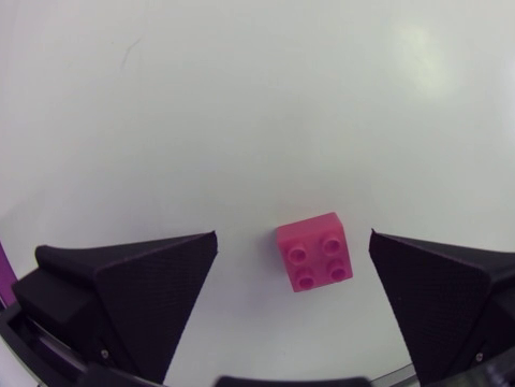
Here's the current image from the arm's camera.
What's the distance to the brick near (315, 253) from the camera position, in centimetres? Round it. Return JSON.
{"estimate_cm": 11}

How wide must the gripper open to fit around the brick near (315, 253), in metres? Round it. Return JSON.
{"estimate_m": 0.03}

